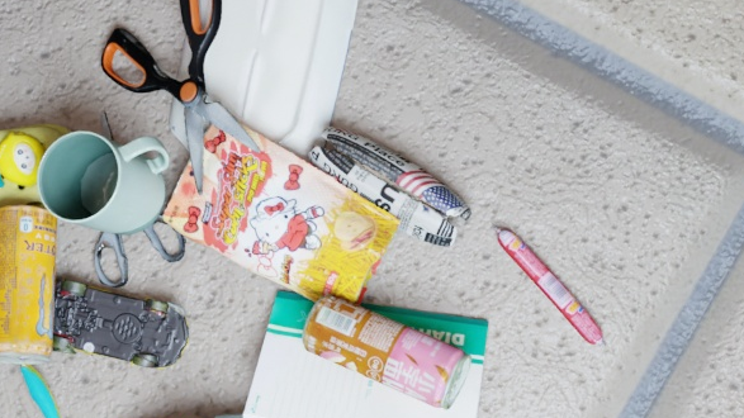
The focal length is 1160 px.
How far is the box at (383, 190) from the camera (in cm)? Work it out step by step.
Edge pixels: (321, 135), (456, 235)
Real size ≈ 15.9 cm
Size in pixels = √((456 − 321)² + (235 − 135)²) = 168 px
Distance = focal length × real size / size in pixels = 1160 × 15.9 / 168 = 109.8 cm
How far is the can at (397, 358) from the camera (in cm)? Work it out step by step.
Edge pixels: (307, 318), (462, 384)
Real size ≈ 15.2 cm
Size in pixels = √((462 − 307)² + (384 − 318)²) = 168 px
Distance = focal length × real size / size in pixels = 1160 × 15.2 / 168 = 105.0 cm
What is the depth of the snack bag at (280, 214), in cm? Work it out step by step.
Edge pixels: (182, 170), (376, 271)
Real size ≈ 20.6 cm
Size in pixels = √((376 − 182)² + (271 − 170)²) = 219 px
Distance = focal length × real size / size in pixels = 1160 × 20.6 / 219 = 109.1 cm
